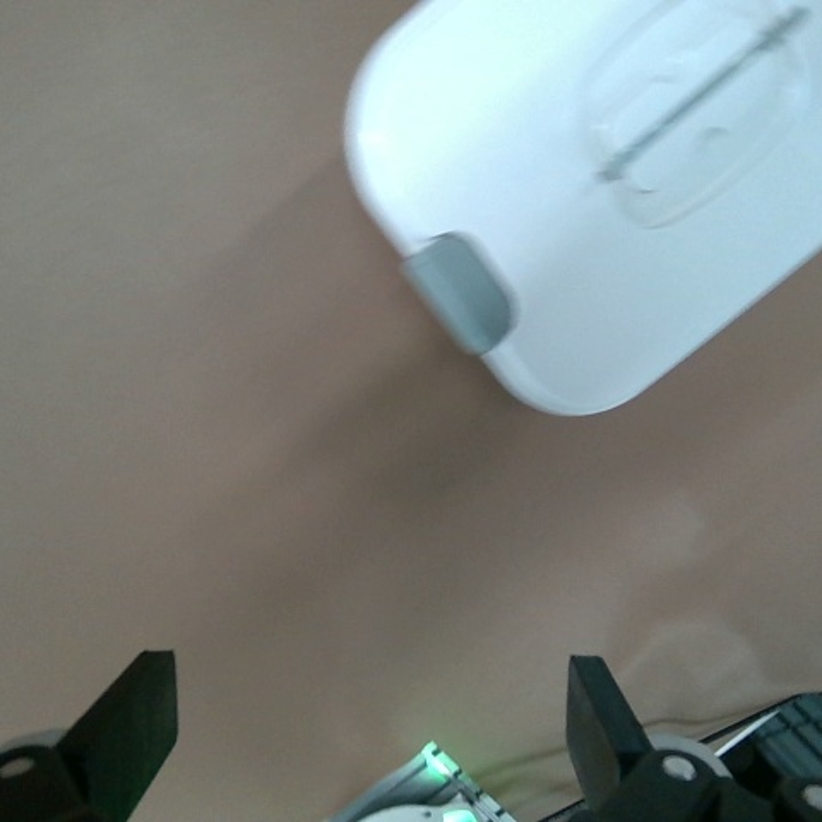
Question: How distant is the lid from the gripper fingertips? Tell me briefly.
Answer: Looks like 11.3 inches.

